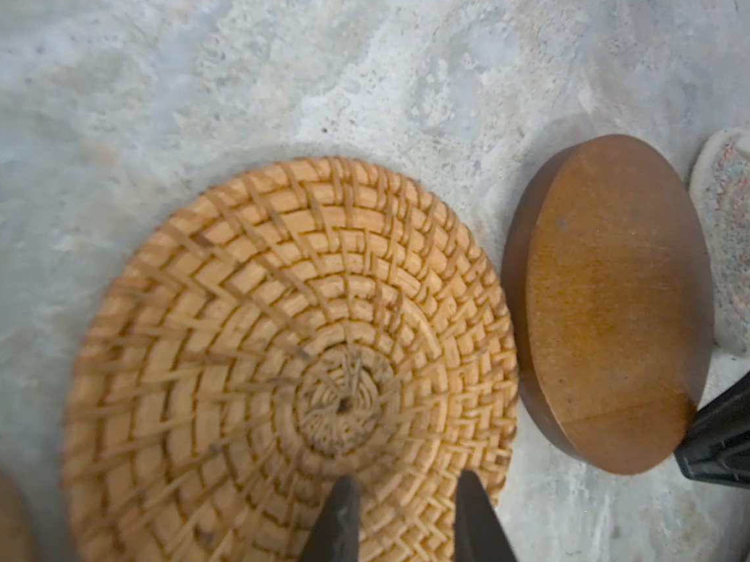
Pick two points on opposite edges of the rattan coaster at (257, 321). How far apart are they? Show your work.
Actual size: about 10.4 cm
Opposite edges: (70, 393), (515, 393)
Apparent size = 515 - 70 = 445 px
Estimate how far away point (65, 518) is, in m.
0.08
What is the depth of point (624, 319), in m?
0.15
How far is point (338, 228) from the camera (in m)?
0.10
